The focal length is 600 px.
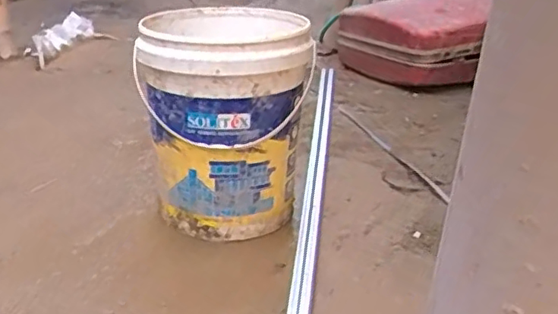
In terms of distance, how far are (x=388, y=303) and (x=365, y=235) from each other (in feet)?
0.76

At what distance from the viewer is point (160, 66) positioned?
959mm

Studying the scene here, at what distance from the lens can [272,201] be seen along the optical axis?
109.3 cm

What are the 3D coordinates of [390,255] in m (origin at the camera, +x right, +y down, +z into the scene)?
(0.192, 0.172, 1.056)

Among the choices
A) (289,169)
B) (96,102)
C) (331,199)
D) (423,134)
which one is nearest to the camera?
(289,169)

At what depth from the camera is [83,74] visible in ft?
6.73

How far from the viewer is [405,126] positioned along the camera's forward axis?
5.450ft

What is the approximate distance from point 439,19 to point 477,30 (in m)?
0.13

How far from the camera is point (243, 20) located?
118.4 centimetres

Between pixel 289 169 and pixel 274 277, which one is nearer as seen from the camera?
pixel 274 277

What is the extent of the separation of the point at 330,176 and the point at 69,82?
42.88 inches

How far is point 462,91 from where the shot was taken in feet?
6.12

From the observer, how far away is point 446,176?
132.6 centimetres

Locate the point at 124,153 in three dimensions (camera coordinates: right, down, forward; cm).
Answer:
(-37.4, -0.8, 142.8)

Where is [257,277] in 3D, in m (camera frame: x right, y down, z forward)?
(-0.035, 0.198, 0.984)

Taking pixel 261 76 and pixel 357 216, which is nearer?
pixel 261 76

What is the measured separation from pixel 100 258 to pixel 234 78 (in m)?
0.39

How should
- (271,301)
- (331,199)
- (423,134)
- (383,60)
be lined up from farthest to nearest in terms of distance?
(383,60) → (423,134) → (331,199) → (271,301)

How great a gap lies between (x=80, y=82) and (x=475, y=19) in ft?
4.18

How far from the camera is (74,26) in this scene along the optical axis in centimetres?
246.9

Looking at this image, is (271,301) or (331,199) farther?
(331,199)

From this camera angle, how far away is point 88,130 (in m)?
1.62

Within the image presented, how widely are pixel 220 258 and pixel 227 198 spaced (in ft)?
0.35
